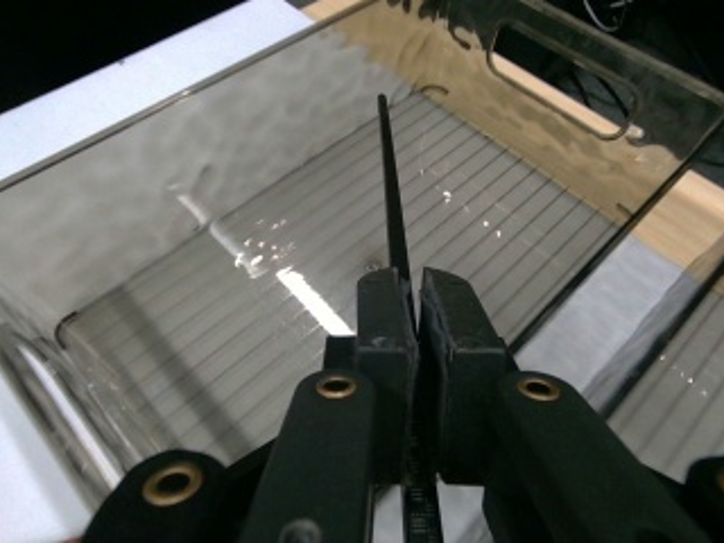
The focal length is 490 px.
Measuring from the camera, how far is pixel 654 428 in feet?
0.662

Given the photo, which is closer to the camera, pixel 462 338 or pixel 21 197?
pixel 462 338

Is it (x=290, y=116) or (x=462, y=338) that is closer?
(x=462, y=338)

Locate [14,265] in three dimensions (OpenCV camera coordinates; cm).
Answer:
(-13.1, -0.2, 18.3)

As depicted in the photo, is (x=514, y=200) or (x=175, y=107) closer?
(x=175, y=107)

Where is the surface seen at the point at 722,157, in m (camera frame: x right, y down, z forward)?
(0.905, -0.287, 1.229)

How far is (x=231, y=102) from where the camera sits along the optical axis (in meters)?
0.210

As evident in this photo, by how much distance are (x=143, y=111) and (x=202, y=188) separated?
0.050m

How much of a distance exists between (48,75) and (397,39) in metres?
0.230

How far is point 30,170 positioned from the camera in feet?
0.546

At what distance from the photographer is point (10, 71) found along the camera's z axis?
31.2 centimetres

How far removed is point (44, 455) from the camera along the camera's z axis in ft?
0.619

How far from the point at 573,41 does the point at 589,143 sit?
0.052 metres

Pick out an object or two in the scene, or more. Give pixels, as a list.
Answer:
- chopstick (394, 191)

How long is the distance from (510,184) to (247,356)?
0.542ft

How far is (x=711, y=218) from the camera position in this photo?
10.07 inches

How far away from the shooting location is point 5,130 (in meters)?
0.280

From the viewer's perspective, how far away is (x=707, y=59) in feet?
4.032
